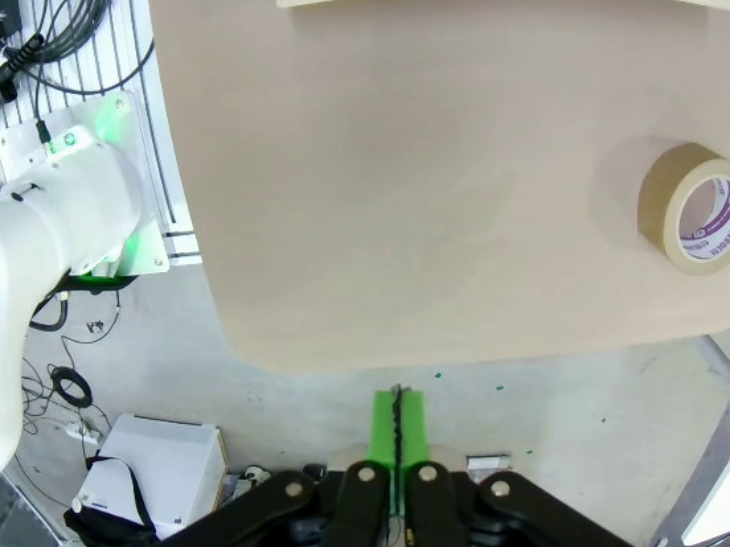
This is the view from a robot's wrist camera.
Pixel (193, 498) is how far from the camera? about 144.7 cm
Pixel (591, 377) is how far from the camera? about 158.9 cm
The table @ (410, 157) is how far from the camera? about 37.1 cm
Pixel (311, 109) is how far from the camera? about 35.5 cm
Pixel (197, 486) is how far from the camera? about 149.7 cm
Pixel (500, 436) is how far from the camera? about 174.6 cm
